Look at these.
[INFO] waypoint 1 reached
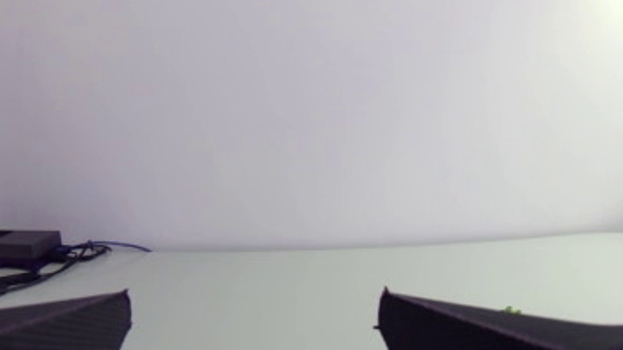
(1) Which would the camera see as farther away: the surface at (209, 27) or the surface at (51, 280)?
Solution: surface at (209, 27)
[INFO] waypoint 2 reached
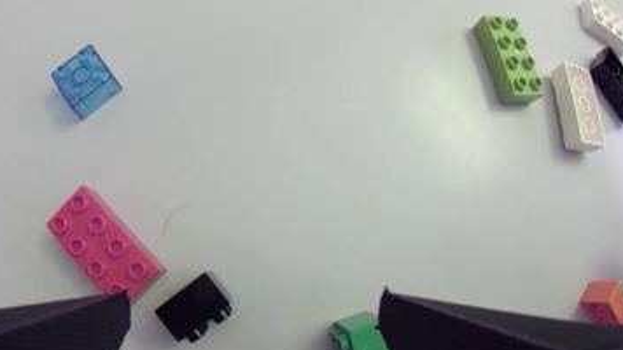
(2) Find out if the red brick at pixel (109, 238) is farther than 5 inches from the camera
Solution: Yep.
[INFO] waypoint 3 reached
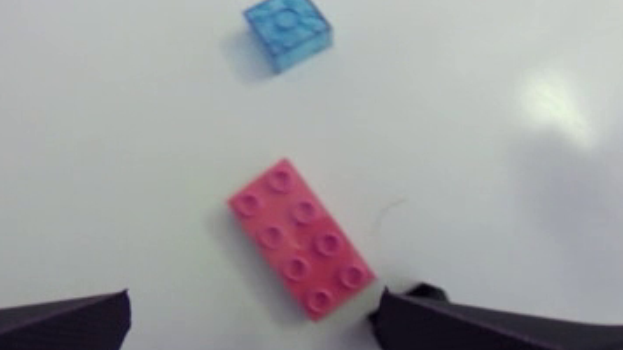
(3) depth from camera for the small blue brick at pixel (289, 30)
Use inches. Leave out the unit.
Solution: 6.8
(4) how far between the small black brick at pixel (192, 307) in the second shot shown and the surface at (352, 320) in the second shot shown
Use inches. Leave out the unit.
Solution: 3.2
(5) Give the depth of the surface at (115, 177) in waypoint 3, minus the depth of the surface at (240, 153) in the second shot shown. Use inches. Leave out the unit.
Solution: -1.4
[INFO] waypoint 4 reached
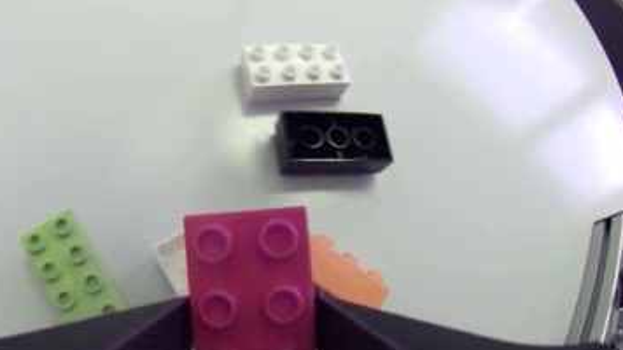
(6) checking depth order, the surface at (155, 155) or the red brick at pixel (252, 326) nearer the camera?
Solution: red brick at pixel (252, 326)
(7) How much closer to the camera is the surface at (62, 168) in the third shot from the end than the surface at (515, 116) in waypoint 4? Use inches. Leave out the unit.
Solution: 4.5
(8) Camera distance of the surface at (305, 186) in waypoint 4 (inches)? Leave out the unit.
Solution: 9.0
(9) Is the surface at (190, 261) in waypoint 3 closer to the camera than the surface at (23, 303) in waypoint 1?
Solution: Yep.
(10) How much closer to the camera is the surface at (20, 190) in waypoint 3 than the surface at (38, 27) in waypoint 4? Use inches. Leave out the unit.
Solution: 1.3
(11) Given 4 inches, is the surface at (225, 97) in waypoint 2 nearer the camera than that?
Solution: Nope.
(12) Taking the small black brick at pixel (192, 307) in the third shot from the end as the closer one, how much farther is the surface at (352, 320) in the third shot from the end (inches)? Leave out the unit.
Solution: 1.0
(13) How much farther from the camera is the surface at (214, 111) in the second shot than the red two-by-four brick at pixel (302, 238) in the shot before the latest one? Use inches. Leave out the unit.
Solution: 2.7
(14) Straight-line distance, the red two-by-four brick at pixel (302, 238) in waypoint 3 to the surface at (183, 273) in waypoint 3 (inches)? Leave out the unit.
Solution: 2.5
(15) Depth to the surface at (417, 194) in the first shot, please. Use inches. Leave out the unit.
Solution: 31.5
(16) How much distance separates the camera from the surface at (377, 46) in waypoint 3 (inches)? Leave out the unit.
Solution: 7.5
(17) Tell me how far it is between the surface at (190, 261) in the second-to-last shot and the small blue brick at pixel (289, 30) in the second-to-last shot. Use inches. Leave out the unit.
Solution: 4.6
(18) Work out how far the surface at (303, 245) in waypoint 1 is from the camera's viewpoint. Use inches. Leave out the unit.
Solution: 31.5
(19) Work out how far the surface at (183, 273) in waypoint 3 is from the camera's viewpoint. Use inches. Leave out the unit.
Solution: 6.8
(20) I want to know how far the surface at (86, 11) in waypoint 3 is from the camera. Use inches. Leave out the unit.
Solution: 8.0
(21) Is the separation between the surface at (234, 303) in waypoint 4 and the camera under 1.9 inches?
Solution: Nope.
